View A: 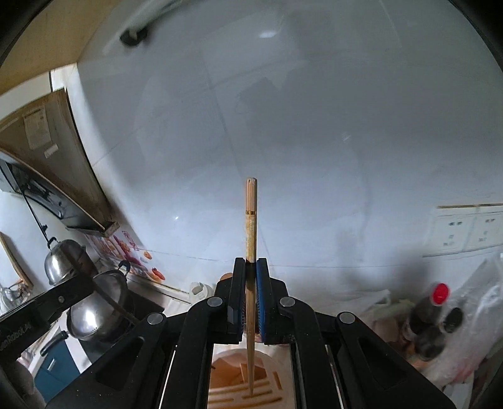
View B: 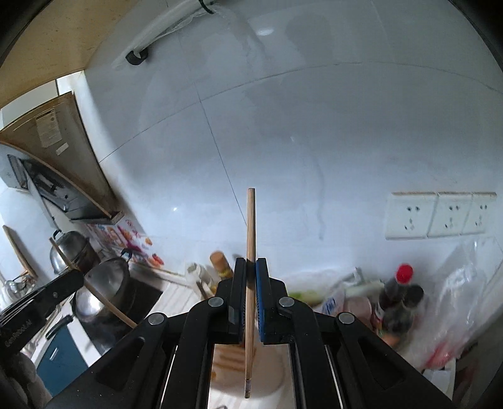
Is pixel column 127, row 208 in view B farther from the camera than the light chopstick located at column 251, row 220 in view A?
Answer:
yes
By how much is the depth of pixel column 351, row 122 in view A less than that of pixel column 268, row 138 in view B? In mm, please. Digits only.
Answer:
98
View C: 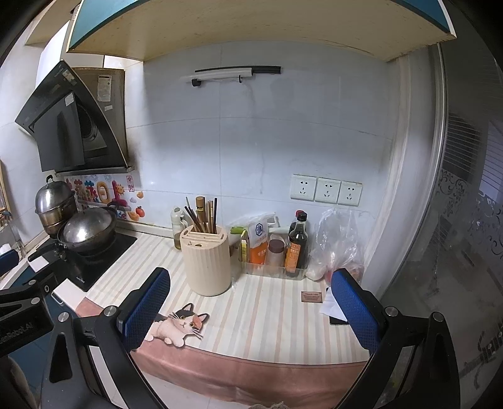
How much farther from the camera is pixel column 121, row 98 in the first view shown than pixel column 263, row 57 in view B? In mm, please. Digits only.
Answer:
49
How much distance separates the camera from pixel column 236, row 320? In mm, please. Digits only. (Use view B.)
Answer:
70
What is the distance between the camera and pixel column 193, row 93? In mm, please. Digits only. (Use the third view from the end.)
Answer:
209
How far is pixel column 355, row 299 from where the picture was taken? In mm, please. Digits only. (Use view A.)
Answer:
282
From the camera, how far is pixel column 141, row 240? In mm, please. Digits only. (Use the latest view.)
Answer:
847
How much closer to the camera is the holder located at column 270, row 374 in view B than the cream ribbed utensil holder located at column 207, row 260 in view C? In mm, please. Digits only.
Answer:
272
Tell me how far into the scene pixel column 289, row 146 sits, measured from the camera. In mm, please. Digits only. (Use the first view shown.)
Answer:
212
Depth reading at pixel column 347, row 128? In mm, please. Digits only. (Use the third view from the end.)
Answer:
175
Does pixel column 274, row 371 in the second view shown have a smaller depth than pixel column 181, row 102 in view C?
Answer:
yes
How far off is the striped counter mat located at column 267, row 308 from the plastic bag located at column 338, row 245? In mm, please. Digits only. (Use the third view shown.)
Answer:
323
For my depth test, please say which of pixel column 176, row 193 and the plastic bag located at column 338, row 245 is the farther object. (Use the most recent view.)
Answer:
pixel column 176, row 193
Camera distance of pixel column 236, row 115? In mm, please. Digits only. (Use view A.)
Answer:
211
